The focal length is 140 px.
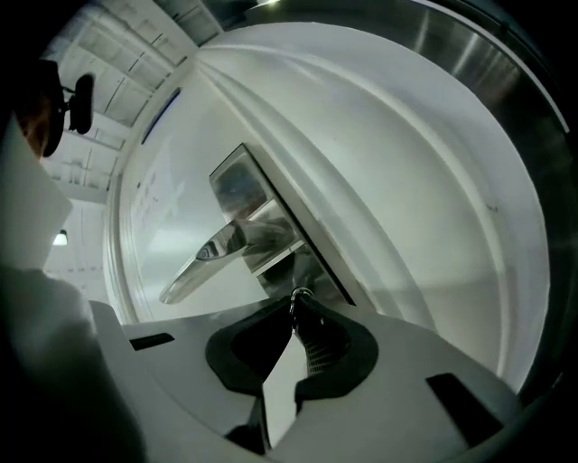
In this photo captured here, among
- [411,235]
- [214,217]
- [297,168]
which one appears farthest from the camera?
[214,217]

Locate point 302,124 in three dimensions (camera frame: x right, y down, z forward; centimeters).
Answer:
(1.0, -9.4, 10.4)

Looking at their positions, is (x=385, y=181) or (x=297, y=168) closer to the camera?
(x=385, y=181)

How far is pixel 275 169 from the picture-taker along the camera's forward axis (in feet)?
0.479

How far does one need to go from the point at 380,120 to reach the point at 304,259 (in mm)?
131

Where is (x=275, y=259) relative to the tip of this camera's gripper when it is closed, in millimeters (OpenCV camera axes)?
(-9, -24, 25)

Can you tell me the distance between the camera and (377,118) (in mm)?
75

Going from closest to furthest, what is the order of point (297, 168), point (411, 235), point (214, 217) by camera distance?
point (411, 235)
point (297, 168)
point (214, 217)

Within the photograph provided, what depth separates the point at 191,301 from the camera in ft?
0.621

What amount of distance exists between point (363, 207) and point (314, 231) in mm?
52

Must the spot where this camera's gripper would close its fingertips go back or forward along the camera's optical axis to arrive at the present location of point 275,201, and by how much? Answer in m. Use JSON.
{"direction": "forward", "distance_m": 0.031}

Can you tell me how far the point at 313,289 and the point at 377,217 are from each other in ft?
0.268

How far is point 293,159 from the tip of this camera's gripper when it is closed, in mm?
114

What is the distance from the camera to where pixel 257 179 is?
0.488 feet

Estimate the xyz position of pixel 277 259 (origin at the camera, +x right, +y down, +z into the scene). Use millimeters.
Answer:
(-13, 28, 130)

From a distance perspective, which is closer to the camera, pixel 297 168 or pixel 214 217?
pixel 297 168

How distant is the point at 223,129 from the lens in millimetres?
184

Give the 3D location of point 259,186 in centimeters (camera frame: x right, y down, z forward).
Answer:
(-3.5, -4.8, 14.7)

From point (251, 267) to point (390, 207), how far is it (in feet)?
0.441

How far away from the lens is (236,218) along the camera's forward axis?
156mm

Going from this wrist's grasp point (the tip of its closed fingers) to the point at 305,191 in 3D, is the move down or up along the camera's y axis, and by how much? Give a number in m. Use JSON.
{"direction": "up", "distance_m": 0.084}

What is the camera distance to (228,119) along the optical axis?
0.601 ft

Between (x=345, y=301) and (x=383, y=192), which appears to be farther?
(x=345, y=301)

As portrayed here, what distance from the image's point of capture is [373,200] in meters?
0.086

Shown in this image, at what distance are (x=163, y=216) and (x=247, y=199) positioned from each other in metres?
0.230

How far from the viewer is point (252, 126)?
5.10 inches

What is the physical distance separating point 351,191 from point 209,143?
9.58 inches
